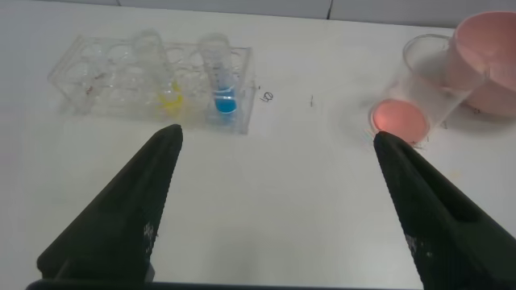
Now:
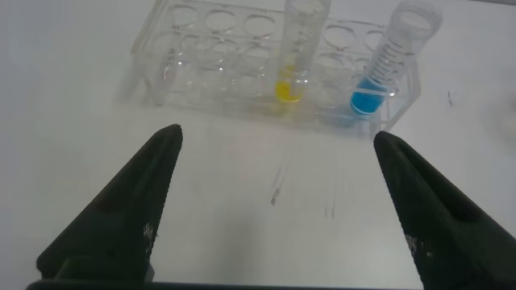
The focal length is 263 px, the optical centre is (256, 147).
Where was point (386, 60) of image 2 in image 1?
[208, 73]
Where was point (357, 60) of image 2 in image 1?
[242, 73]
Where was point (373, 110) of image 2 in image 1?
[229, 111]
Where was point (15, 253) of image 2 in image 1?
out of view
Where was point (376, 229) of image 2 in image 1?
[224, 200]
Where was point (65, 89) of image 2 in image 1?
[16, 104]
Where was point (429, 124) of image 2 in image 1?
[289, 121]
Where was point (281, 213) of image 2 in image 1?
hidden
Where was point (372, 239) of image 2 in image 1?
[219, 207]
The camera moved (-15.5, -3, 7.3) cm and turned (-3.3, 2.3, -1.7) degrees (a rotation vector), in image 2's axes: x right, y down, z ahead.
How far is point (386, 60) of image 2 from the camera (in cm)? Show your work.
Same point in image 1: (208, 73)
Lens distortion: small
Without the rotation = (208, 73) rotated by (3.3, -2.3, 1.7) degrees = (199, 54)
Disparity in x = 199 - 386 = -187 px
Pixels from centre = 199 - 256 = -57 px
Depth = (focal length * move right - pixels from centre * move ahead) / disparity = (263 * (-15.5) - (-57) * 7.3) / (-187) = (-4076.5 - (-416.1)) / (-187) = -3660.4 / (-187) = 19.6 cm
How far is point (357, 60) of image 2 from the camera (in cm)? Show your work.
Same point in image 1: (242, 73)
Lens distortion: small
Without the rotation = (242, 73) rotated by (3.3, -2.3, 1.7) degrees = (234, 56)
Disparity in x = 234 - 357 = -123 px
Pixels from centre = 234 - 256 = -22 px
Depth = (focal length * move right - pixels from centre * move ahead) / disparity = (263 * (-15.5) - (-22) * 7.3) / (-123) = (-4076.5 - (-160.6)) / (-123) = -3915.9 / (-123) = 31.8 cm
